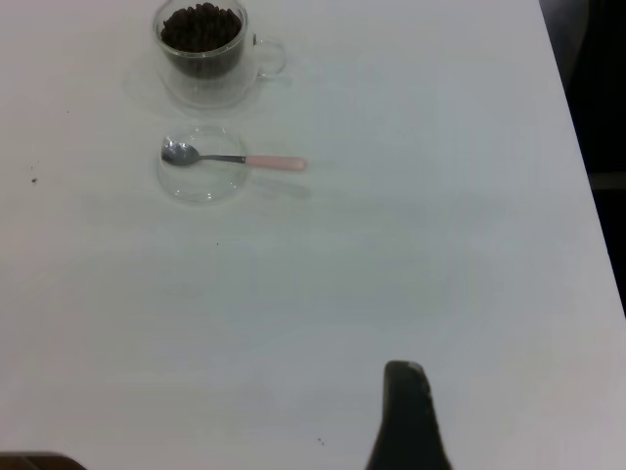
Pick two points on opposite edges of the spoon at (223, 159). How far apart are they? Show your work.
Physical size ≈ 13.3 cm
Edge pixels: (161, 152), (302, 170)
Size in pixels = √((302 − 161)² + (170 − 152)²) = 142 px
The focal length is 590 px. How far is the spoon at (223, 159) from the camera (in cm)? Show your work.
Distance from the camera = focal length × physical size / size in pixels = 590 × 13.3 / 142 = 55.3 cm
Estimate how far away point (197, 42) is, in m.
0.55
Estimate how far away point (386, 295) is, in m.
0.49
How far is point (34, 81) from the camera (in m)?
0.60
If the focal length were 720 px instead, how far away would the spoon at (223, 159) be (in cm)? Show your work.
Distance from the camera = focal length × physical size / size in pixels = 720 × 13.3 / 142 = 67.4 cm
